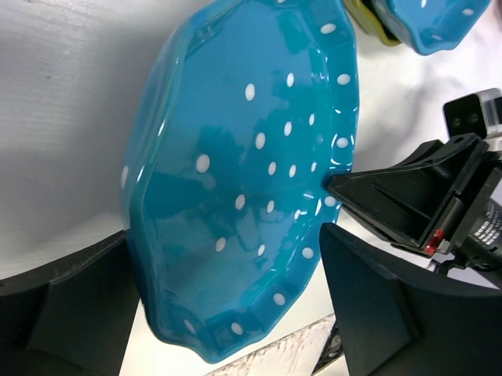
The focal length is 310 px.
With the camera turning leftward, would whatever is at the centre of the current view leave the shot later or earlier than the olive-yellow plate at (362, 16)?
Later.
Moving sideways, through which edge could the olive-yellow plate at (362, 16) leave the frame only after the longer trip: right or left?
Left.
